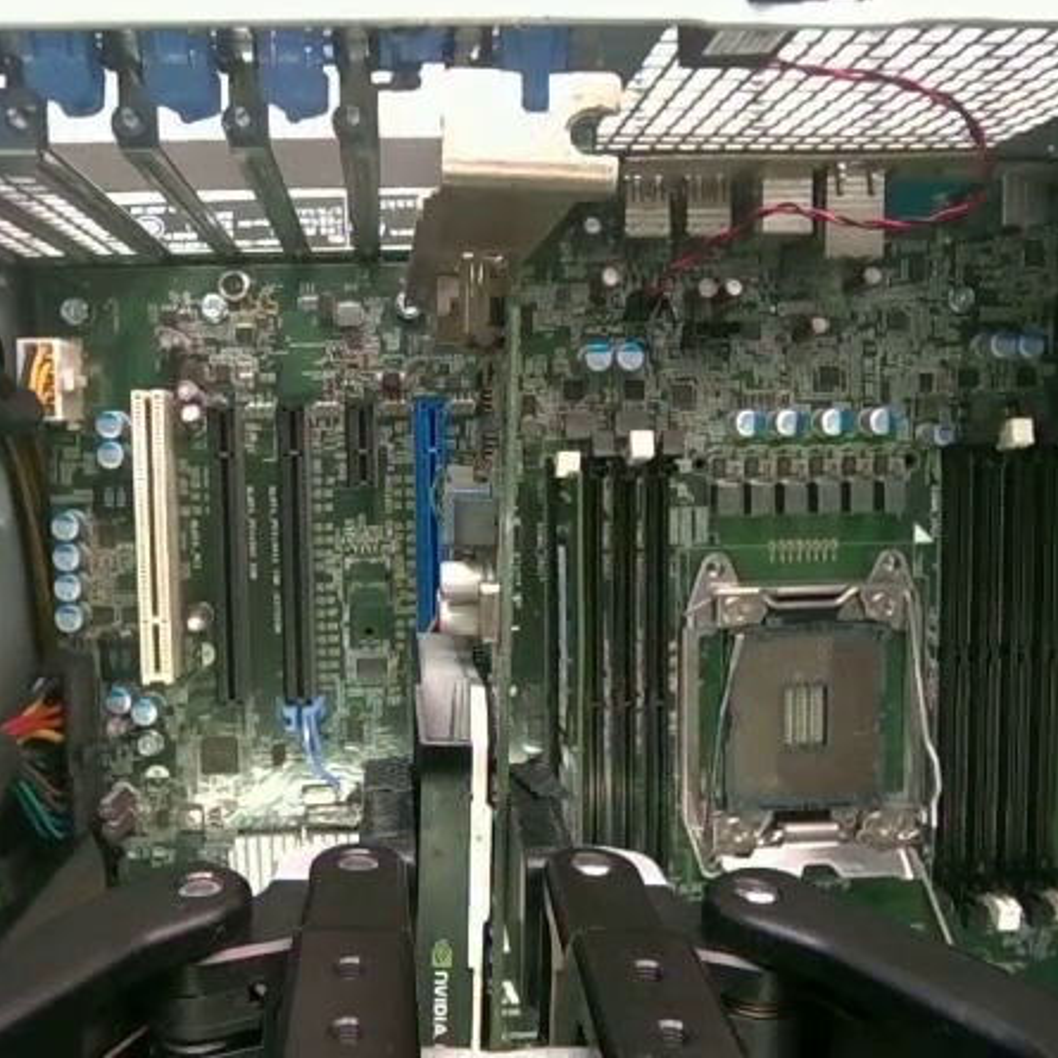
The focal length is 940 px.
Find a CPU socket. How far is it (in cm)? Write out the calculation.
Location: (804, 747)
Edges: (678, 713), (926, 713)
Size in the image = 926 - 678 = 248 px
Actual size: about 7.9 cm
Depth = focal length * actual size / size in the image = 940 * 7.9 / 248 = 29.9 cm
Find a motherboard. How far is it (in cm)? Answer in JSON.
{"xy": [704, 500], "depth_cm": 28.8}
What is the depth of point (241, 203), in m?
0.215
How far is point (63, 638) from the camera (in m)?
0.281
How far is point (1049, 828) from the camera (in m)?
0.295
